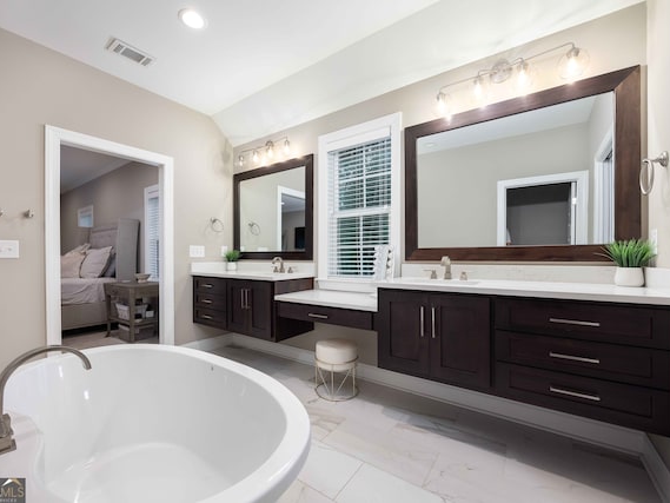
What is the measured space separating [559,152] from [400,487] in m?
2.16

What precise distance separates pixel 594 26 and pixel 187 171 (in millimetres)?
3575

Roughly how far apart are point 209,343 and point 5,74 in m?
2.92

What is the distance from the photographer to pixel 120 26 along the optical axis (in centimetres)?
214

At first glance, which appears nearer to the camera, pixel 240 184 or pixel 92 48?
pixel 92 48

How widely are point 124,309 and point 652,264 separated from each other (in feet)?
16.3

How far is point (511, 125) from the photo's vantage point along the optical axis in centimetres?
205

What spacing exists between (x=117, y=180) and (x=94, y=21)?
12.2 feet

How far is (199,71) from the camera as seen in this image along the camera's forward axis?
2.67 meters

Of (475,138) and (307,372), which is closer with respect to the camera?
(475,138)

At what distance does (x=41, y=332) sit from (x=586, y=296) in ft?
12.0

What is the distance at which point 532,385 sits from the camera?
153 centimetres

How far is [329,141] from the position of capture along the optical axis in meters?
2.87

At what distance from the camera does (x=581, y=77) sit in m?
1.82

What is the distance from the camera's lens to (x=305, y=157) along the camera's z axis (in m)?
3.04

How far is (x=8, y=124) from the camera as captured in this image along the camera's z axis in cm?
212

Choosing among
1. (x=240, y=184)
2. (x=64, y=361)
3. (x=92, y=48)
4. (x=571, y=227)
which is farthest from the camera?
(x=240, y=184)

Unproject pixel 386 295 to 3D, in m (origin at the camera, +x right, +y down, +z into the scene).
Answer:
(0.35, 0.30, 1.99)

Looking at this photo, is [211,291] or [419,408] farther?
[211,291]

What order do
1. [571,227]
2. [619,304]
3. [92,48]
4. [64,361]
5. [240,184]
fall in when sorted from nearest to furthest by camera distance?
[619,304]
[64,361]
[571,227]
[92,48]
[240,184]

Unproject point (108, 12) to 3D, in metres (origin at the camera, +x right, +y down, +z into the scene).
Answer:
(-1.60, -1.69, 2.01)

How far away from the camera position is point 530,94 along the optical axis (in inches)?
77.0

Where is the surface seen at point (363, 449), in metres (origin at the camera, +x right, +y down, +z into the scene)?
(0.16, 1.15, 1.69)
